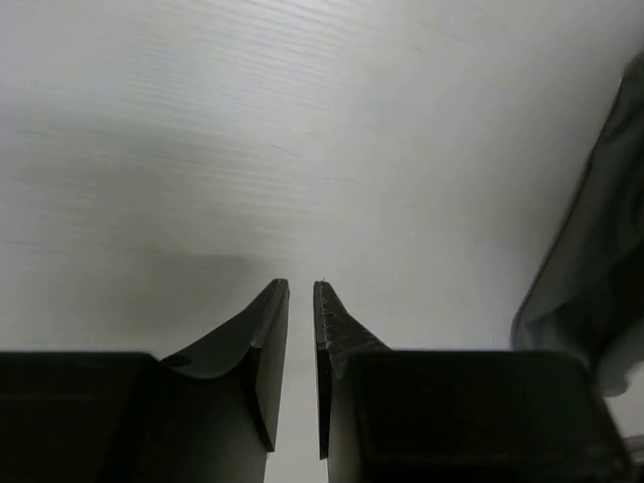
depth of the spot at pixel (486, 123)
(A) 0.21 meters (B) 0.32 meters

A

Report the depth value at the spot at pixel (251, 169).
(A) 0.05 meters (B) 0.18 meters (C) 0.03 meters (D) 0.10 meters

B

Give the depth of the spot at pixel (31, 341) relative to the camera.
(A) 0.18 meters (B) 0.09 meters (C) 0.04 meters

A

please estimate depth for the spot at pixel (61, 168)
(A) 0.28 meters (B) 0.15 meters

B

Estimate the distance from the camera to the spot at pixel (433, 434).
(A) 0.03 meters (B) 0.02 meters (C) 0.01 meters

A

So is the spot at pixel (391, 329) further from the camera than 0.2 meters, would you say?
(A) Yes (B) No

A

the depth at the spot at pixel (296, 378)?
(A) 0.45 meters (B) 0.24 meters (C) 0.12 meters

B

